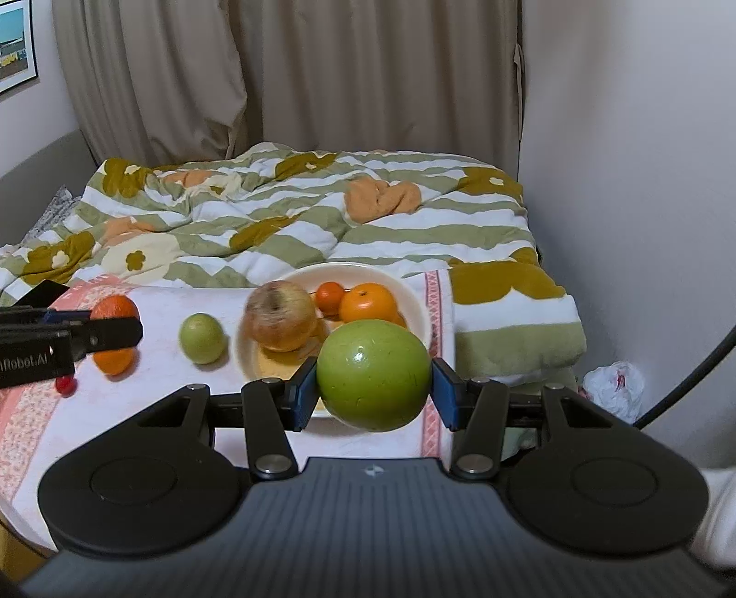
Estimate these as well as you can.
Work out how far the spot at x=325, y=159 is from the camera's viewpoint. Give it in centimetres. Answer in JSON.
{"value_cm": 125.3}
Distance of the spot at x=603, y=184 from camera < 100 centimetres? Answer in JSON.
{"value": true}
Does the spot at x=377, y=144 fall at a range of less than 80 centimetres from the camera? Answer in JSON.
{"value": false}
Let me check the distance from the spot at x=428, y=168 to the spot at x=377, y=144. Give it in centimetres. Answer in JSON.
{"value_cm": 37.4}
How much farther than the spot at x=411, y=321 is the spot at x=428, y=168 from the camera? Give it in centimetres. Answer in JSON.
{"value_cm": 76.9}
i need the depth for the spot at x=520, y=25
Give it in centimetres. Answer in JSON.
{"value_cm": 93.0}
Let me know the depth of the spot at x=378, y=212. Give it in centimetres. Answer in JSON.
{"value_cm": 90.8}
How far is the spot at x=520, y=25 located from the spot at x=378, y=212? Give it in centimetres. Answer in JSON.
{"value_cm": 94.5}
